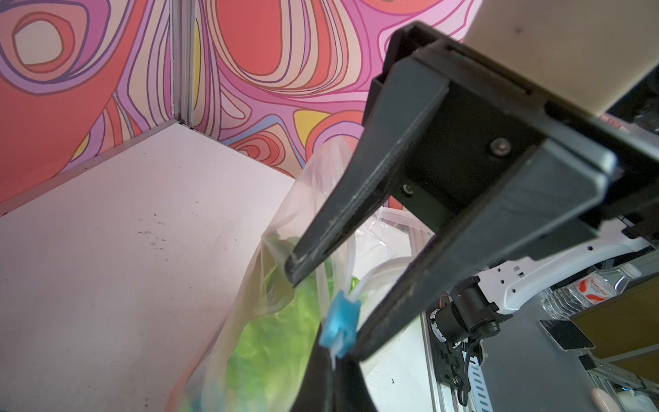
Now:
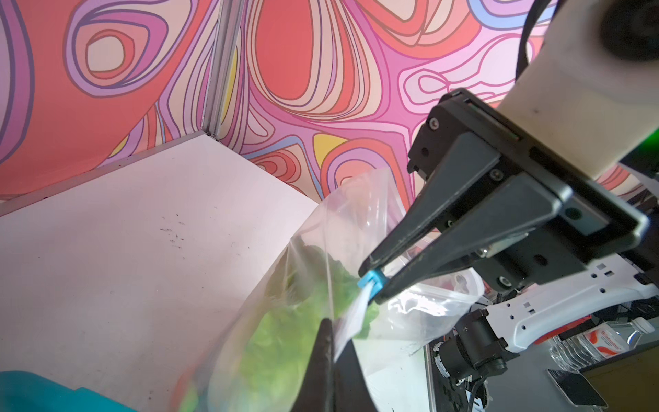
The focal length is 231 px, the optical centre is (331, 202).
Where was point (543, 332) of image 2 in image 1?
[532, 294]
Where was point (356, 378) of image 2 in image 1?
on the gripper
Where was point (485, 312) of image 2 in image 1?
[477, 279]
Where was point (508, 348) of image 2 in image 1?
[499, 311]
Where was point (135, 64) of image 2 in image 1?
[79, 51]
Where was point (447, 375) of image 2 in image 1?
[444, 340]
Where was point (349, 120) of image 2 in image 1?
[330, 92]
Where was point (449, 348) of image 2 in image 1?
[444, 315]
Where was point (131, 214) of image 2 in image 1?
[104, 219]
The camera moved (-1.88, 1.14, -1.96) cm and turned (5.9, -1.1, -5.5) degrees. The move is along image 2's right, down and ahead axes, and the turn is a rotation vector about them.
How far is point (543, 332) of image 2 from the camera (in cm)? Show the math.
In image 1: (532, 294)
Lens distortion: small, but non-square pixels can throw off triangulation
Estimated depth ≈ 34.8 cm
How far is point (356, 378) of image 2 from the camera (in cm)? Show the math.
In image 1: it moves with the camera, so can't triangulate
Estimated depth ≈ 6.5 cm
